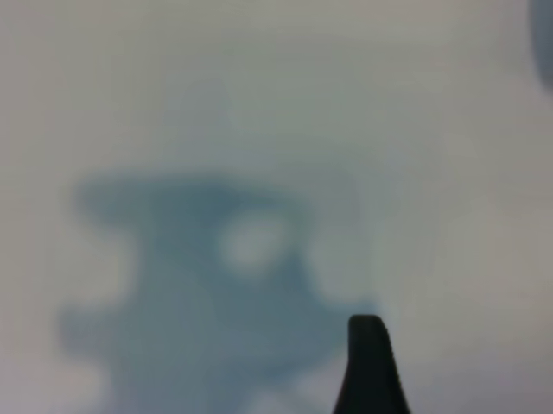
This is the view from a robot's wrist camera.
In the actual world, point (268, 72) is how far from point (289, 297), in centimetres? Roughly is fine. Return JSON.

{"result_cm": 15}

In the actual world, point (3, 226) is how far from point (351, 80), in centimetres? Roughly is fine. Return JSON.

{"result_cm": 24}

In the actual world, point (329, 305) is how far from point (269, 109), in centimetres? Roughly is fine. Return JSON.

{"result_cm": 13}

